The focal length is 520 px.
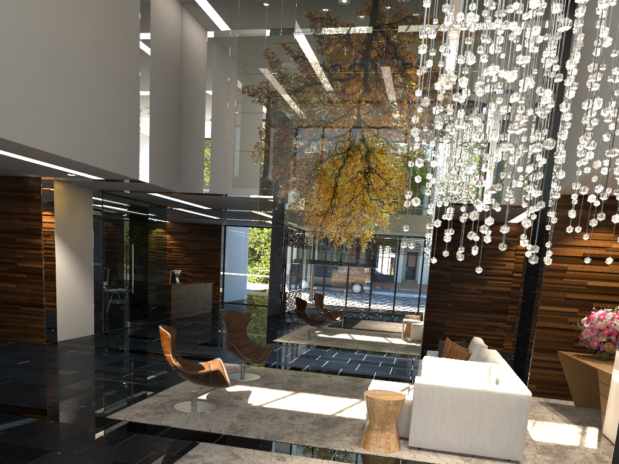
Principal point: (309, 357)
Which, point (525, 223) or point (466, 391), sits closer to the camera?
point (525, 223)

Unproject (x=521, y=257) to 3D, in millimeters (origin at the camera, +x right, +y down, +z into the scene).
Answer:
(4533, -2142, 11152)

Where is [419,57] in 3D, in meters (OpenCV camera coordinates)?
(1.57, -4.30, 7.47)

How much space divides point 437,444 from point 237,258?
601 inches

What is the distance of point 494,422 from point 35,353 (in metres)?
7.03

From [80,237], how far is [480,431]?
8.21m

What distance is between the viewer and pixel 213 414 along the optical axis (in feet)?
18.6

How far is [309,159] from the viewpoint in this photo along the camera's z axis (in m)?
8.04

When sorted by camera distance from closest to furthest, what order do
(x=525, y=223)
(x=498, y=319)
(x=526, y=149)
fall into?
1. (x=525, y=223)
2. (x=526, y=149)
3. (x=498, y=319)

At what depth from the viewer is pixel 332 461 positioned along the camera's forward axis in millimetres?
4534

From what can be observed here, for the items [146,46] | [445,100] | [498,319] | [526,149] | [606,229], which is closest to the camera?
[526,149]

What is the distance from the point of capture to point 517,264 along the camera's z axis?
11197 mm

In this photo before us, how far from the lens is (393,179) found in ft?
25.6

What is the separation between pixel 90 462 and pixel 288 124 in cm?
602

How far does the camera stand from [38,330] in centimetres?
910

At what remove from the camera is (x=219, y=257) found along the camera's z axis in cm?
1880

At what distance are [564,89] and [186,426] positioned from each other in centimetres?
659

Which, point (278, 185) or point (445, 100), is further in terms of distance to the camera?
point (278, 185)

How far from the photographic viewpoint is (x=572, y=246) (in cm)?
703

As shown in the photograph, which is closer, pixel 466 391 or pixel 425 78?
pixel 466 391

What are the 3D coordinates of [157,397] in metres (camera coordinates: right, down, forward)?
(-1.80, 0.48, 6.17)

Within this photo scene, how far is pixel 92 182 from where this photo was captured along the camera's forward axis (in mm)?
8956

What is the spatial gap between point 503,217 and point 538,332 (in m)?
3.81
